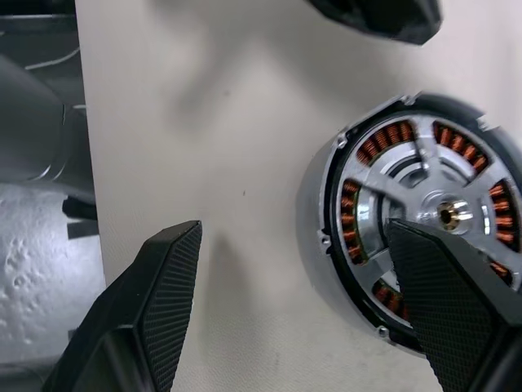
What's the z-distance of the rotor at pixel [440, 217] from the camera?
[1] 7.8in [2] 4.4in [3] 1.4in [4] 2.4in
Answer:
2
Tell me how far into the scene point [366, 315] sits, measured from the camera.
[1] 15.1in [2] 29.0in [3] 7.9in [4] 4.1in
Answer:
4
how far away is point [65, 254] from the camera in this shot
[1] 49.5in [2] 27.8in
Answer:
2
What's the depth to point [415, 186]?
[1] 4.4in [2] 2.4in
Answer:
1
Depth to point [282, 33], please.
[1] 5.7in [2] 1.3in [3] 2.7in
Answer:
1
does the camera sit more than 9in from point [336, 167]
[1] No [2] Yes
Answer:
1
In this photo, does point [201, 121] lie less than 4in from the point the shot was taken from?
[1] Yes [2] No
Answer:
2
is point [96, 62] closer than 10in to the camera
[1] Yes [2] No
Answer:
1
